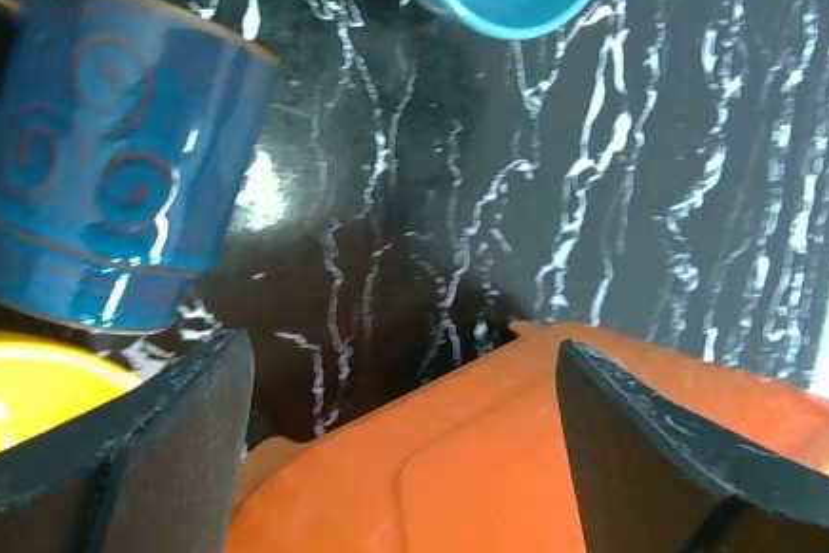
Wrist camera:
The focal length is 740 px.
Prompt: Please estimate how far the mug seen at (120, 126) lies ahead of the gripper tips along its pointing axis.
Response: 5.0 centimeters

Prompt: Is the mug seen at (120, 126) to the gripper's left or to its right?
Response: Left

